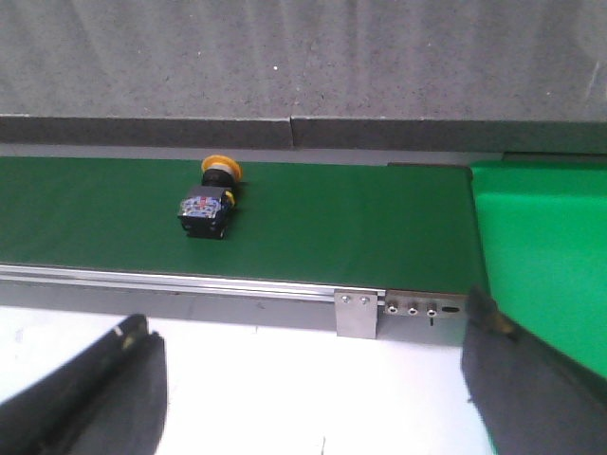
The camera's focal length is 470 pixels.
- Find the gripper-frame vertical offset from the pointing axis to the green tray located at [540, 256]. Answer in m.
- It's 0.12 m down.
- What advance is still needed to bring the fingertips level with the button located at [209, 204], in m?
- About 0.28 m, forward only.
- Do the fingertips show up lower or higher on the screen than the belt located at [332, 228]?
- In the shot, the fingertips appear lower than the belt located at [332, 228].
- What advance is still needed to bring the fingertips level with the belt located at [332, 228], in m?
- About 0.28 m, forward only.
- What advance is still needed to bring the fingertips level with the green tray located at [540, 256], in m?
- About 0.31 m, forward only.
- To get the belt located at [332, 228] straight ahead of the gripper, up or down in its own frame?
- In gripper coordinates, pointing straight at the belt located at [332, 228] requires the gripper to move down.
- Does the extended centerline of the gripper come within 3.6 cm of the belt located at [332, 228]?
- no
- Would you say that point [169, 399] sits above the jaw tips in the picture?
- No.
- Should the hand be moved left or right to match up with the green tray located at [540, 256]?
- Should be right.
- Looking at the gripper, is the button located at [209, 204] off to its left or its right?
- Left.
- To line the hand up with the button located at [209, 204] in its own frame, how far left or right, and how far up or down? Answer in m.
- Move the gripper 0.08 m left and 0.06 m down.
